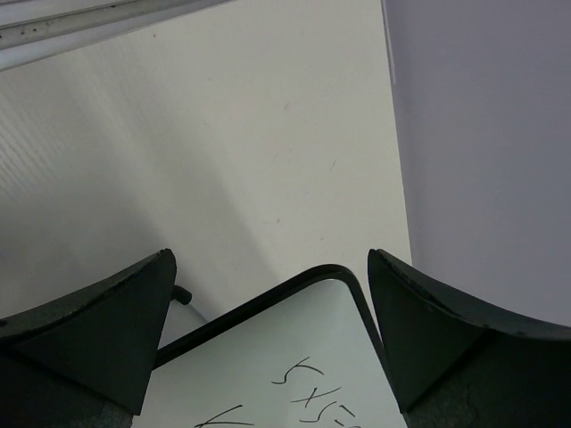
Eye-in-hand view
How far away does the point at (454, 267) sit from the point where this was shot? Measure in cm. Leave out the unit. 68.6
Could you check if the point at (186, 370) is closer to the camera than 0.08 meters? no
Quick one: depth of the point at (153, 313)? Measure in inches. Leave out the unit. 4.9
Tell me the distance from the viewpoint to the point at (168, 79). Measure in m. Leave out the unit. 0.241
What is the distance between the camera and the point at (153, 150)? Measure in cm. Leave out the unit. 23.9
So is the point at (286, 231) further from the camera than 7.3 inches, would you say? yes
